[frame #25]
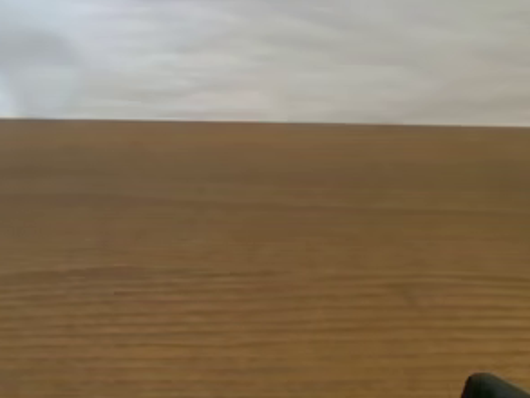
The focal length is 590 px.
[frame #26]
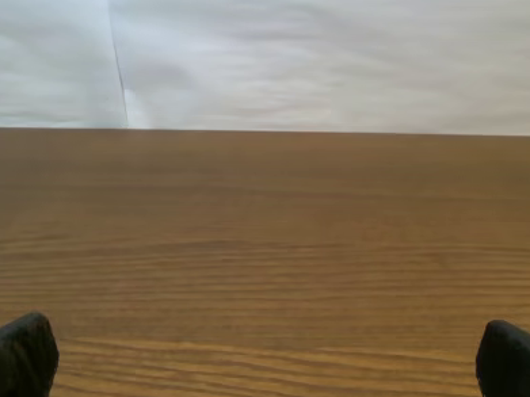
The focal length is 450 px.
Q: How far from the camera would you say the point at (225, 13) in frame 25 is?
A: Depth: 58.0 cm.
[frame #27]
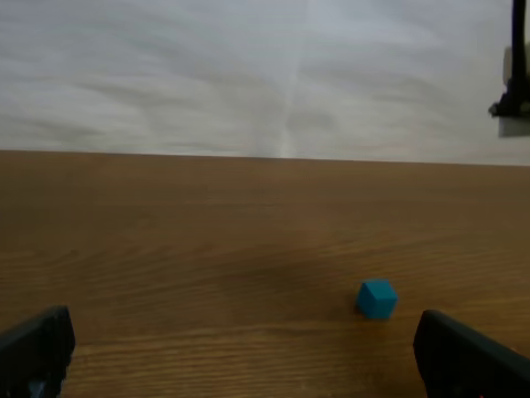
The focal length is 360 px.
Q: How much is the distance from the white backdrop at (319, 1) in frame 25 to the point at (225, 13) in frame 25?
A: Somewhere around 8.9 cm.
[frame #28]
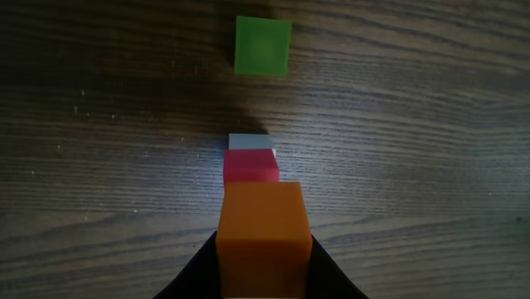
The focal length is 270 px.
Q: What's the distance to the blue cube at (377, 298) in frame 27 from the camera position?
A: 35.0 cm.
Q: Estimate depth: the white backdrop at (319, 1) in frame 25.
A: It's 58.2 cm away.
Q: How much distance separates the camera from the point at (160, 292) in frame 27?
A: Depth: 33.9 cm.
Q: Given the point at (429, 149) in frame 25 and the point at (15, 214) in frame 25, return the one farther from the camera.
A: The point at (429, 149) in frame 25 lies farther out.
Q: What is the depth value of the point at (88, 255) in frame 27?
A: Estimated at 36.5 cm.
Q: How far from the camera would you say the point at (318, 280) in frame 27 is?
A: Somewhere near 39.9 cm.
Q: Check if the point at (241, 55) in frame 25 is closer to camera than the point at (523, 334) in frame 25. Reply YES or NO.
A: NO
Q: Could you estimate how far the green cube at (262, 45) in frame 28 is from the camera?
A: Approximately 12.7 cm.
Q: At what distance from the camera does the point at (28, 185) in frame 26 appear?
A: Roughly 51.1 cm from the viewpoint.
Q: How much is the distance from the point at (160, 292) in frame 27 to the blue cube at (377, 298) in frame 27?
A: ~20.9 cm
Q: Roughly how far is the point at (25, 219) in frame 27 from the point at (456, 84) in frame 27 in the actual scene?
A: It comes to 76.5 cm.
